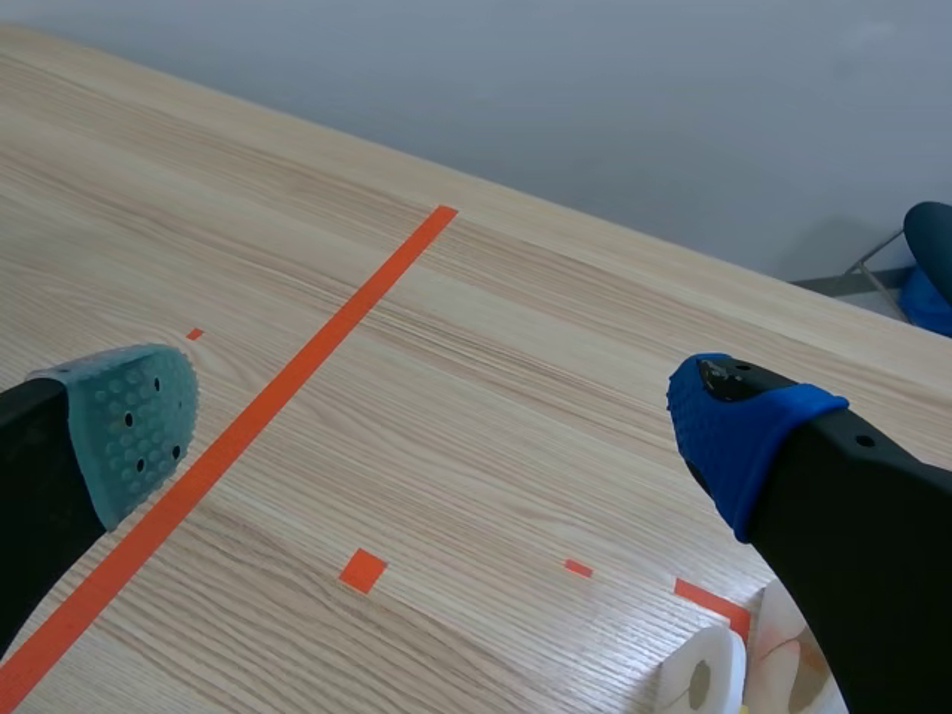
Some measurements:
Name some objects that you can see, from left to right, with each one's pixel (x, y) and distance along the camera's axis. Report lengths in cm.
white plastic part: [705, 676]; 24.4 cm
white plastic part: [789, 673]; 26.3 cm

